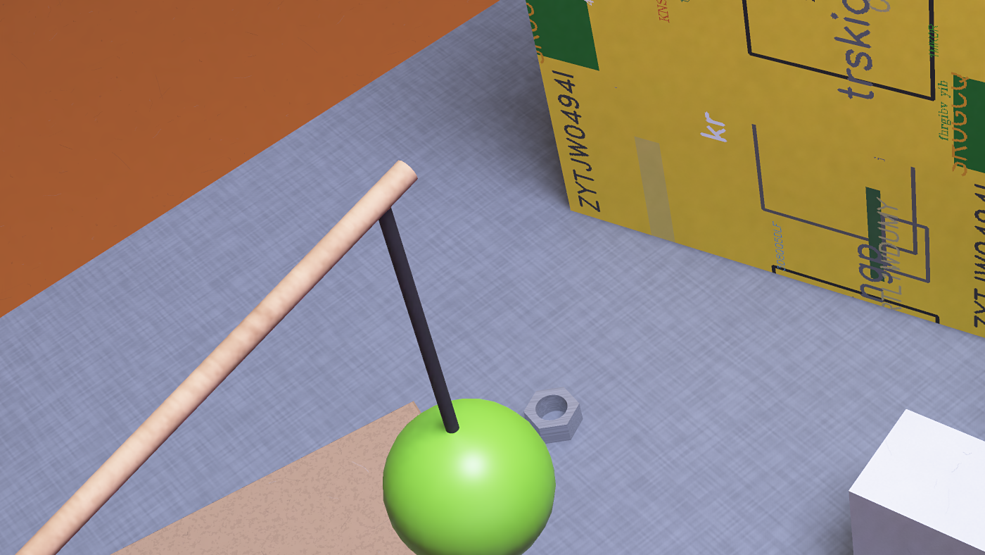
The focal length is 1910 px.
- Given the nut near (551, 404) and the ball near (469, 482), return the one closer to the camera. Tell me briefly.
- That's the ball.
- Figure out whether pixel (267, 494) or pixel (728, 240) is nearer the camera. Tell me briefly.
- Closer: pixel (267, 494)
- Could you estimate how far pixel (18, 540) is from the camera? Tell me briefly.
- It's roughly 76.7 centimeters from the lens.
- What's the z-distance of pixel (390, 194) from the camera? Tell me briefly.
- Its depth is about 37.2 centimeters.
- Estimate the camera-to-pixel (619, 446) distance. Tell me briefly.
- Around 74.4 centimeters.
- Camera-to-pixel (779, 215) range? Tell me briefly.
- I'd estimate 76.1 centimeters.
